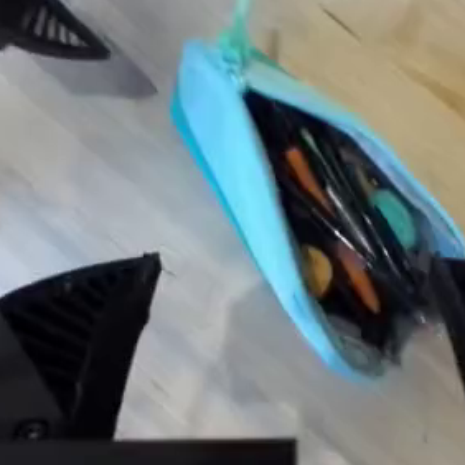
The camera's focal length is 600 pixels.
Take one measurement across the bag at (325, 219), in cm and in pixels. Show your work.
Real size ≈ 21.8 cm
Edges: (183, 55), (418, 325)
Size in the image = √((418 - 183)² + (325 - 55)²) = 358 px
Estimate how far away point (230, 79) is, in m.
0.324
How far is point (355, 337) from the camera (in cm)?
36.5
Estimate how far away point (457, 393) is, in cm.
39.9
